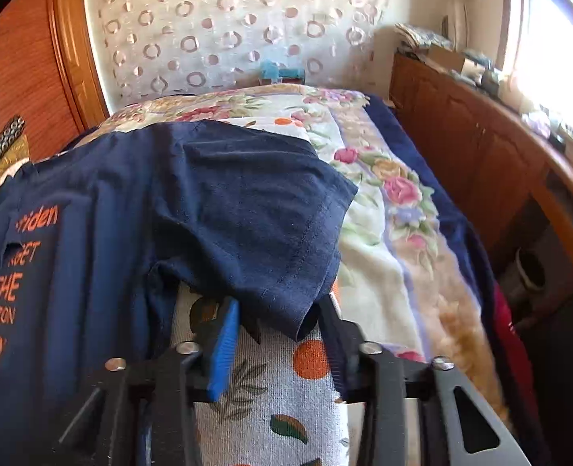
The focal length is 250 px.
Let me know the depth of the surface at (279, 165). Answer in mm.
182 mm or so.
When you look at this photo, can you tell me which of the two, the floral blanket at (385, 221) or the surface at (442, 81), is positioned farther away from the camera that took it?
The surface at (442, 81), I'd say.
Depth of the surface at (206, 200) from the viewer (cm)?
The depth is 16.5 cm.
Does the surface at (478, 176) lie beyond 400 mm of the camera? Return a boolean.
true
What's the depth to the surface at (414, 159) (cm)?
Somewhere near 70.1 cm.
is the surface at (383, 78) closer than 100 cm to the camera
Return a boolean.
false
